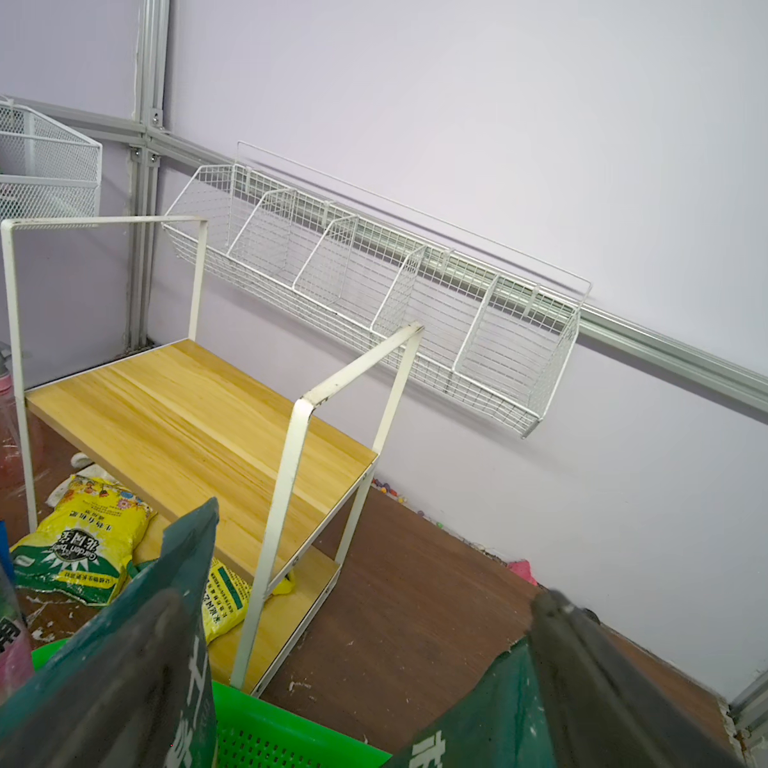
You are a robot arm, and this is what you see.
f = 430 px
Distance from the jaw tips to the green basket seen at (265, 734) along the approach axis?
116mm.
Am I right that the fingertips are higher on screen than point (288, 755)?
Yes.
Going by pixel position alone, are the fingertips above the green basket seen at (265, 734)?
Yes.
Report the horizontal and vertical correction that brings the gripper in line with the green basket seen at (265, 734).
Left by 70mm, then down by 289mm.
